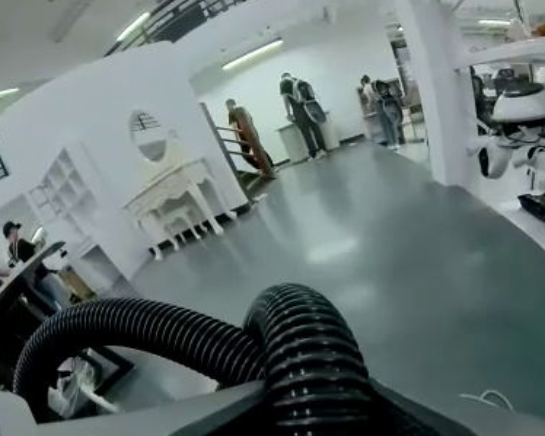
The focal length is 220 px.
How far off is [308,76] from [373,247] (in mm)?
4392

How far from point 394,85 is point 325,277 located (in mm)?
4766

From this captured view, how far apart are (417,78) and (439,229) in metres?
0.941

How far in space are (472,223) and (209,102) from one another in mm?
5117

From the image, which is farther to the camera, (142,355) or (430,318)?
(142,355)

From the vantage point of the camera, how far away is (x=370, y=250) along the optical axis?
95.5 cm

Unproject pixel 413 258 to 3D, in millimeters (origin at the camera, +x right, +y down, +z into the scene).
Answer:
(567, 148, 766)

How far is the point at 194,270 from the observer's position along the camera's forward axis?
1776 millimetres

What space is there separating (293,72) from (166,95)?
288.9 cm

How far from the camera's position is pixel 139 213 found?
7.730 ft

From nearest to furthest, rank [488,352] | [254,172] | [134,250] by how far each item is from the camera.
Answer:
[488,352] → [134,250] → [254,172]

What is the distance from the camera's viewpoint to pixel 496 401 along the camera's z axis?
0.211 metres

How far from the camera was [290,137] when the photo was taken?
434.8 centimetres

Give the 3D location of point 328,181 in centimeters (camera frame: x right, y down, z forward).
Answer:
(58.5, -40.3, 234.1)

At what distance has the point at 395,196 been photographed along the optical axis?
1.351m

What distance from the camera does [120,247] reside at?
107.74 inches

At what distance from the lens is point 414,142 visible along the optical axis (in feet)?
11.990

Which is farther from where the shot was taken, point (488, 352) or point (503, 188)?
point (503, 188)

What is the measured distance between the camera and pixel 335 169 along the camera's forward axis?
269.0 cm

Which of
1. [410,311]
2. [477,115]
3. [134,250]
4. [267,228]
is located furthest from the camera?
[134,250]

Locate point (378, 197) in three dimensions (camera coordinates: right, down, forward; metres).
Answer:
(0.727, -0.167, 1.447)

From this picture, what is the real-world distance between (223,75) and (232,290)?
15.543 ft

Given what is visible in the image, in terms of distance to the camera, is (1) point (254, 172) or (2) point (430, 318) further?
(1) point (254, 172)
